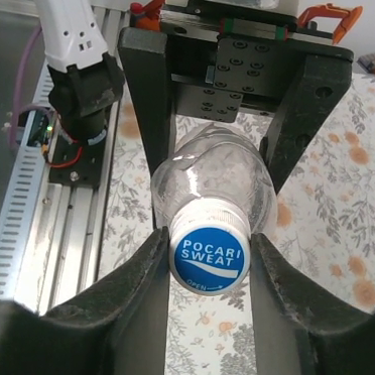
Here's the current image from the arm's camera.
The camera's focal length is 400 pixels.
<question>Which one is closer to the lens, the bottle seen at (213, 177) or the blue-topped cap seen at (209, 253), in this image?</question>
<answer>The blue-topped cap.</answer>
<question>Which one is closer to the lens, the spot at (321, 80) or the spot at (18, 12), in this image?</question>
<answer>The spot at (321, 80).</answer>
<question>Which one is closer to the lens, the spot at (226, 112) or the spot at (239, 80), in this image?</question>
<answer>The spot at (239, 80).</answer>
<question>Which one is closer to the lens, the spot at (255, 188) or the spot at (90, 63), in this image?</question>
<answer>The spot at (255, 188).</answer>
